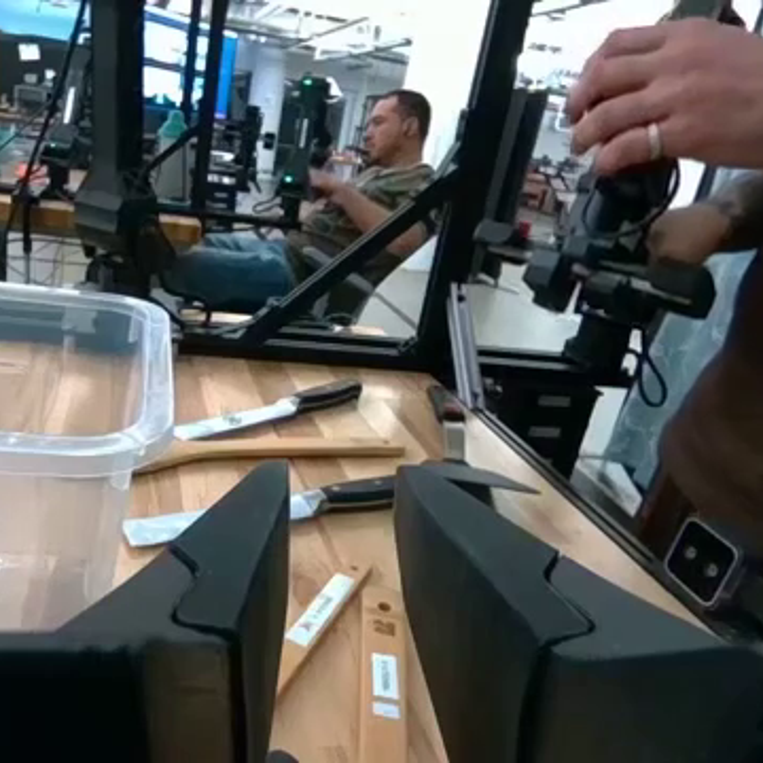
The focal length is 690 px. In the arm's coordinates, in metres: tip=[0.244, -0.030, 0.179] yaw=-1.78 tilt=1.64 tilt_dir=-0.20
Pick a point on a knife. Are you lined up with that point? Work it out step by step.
Knife: pixel (355, 497)
Where the gripper would land if lowered straight down: below the image
Offset right in the image ≈ 0.062 m
Offset up in the image ≈ 0.371 m
Image right, in the arm's axes = (cos(yaw), sin(yaw)) = (cos(-1.78), sin(-1.78)) = (-0.208, -0.978)
Image up, in the arm's axes = (-sin(yaw), cos(yaw)) = (0.978, -0.208)
Move = offset right × image right + offset up × image up = 0.062 × (-0.208, -0.978) + 0.371 × (0.978, -0.208) = (0.350, -0.138) m
Target = tip + move = (0.244, -0.030) + (0.350, -0.138) = (0.594, -0.168) m
Length of the move = √(0.350² + (-0.138)²) = 0.376 m
Lined up (within 0.02 m)? 0.376 ≥ 0.02, so no
